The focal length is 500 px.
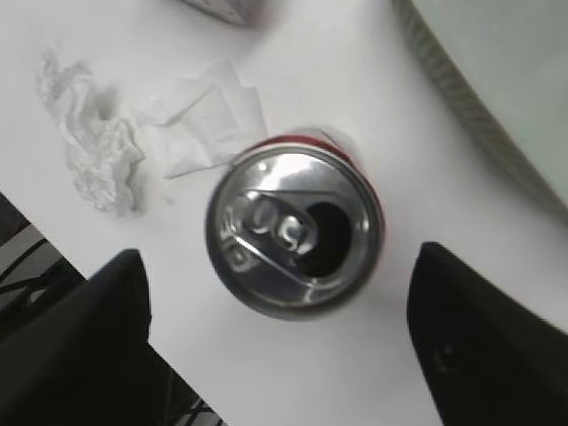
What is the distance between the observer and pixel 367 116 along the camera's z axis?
27.7 cm

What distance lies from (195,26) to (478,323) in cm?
24.3

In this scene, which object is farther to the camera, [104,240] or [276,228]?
[104,240]

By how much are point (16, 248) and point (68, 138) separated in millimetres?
539

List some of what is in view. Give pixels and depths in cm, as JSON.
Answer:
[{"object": "basket wall", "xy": [486, 81], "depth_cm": 26.3}]

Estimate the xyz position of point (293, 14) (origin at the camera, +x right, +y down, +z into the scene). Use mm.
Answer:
(5, -110, 271)

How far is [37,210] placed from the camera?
12.38 inches

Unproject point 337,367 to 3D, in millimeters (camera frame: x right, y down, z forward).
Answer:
(33, 94, 310)

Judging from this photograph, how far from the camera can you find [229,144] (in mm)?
285

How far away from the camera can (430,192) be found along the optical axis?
0.281 m

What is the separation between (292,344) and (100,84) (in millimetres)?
194

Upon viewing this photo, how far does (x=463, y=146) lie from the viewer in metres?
0.274

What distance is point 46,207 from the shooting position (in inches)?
12.33

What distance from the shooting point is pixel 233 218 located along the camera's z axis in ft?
0.492

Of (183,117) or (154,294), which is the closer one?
(183,117)

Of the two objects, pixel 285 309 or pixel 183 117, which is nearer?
pixel 285 309

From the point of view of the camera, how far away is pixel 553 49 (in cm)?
25.6

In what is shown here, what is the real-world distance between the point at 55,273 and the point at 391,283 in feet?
1.813
